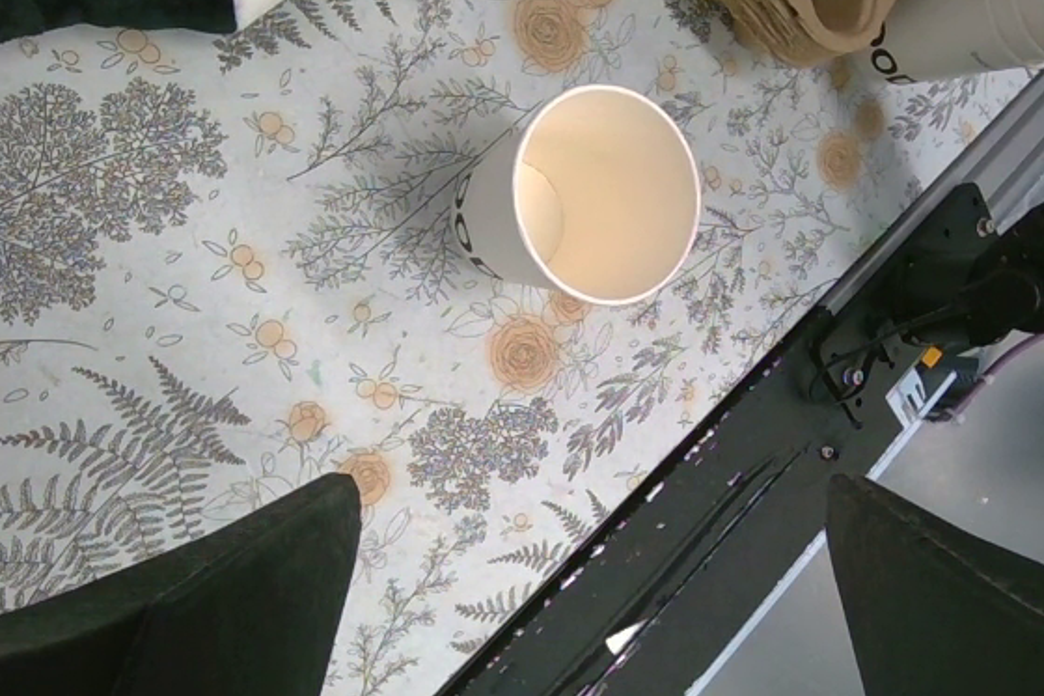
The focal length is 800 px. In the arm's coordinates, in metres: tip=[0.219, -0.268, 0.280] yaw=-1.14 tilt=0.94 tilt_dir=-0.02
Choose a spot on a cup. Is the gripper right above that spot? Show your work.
Cup: at (578, 202)
Spot straight below the gripper: (313, 390)
Offset right in the picture ≈ 0.128 m
Offset up in the picture ≈ 0.095 m
Picture right, in the arm's axes = (cos(yaw), sin(yaw)) = (cos(-1.14), sin(-1.14)) = (0.418, -0.909)
Picture up, in the arm's axes = (-sin(yaw), cos(yaw)) = (0.909, 0.418)
Move = offset right × picture right + offset up × picture up = 0.128 × (0.418, -0.909) + 0.095 × (0.909, 0.418) = (0.140, -0.077) m
New position = tip + move = (0.219, -0.268) + (0.140, -0.077) = (0.359, -0.345) m
Distance to move = √(0.140² + (-0.077)²) = 0.160 m
Lined up (within 0.02 m)? 0.160 ≥ 0.02, so no
